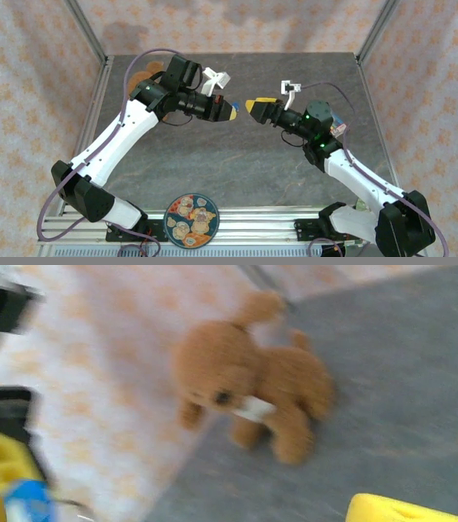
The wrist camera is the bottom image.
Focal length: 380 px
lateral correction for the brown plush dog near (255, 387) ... right: 10.0 centimeters
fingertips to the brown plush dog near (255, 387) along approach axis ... 35.7 centimeters
